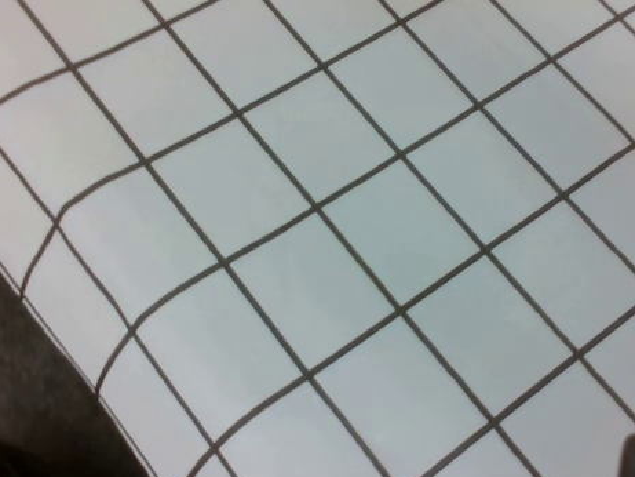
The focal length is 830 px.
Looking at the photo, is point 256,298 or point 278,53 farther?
point 278,53

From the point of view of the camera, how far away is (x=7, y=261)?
1.002 feet

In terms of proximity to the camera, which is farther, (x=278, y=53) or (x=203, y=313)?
(x=278, y=53)

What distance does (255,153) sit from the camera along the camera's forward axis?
0.31 metres

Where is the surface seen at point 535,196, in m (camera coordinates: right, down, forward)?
(0.083, -0.016, 0.315)

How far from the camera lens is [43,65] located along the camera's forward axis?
31.8 centimetres

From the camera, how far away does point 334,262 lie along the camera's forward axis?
0.964 ft

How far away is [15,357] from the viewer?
3.022ft

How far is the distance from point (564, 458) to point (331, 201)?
120 millimetres

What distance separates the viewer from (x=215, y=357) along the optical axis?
0.27 metres

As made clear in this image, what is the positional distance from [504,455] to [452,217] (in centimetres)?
8.8

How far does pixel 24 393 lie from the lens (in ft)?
2.97

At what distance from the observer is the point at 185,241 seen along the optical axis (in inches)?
11.47

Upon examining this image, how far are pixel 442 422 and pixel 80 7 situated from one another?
210 mm

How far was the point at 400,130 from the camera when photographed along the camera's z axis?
1.059ft

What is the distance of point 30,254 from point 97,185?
34 mm

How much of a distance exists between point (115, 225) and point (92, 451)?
65.9cm

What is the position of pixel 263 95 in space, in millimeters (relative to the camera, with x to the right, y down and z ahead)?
(-21, -55, 323)

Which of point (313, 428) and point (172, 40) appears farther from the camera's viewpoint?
point (172, 40)

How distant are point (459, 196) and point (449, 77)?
0.06 m

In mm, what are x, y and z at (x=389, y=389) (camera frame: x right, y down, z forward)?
(24, 50, 275)
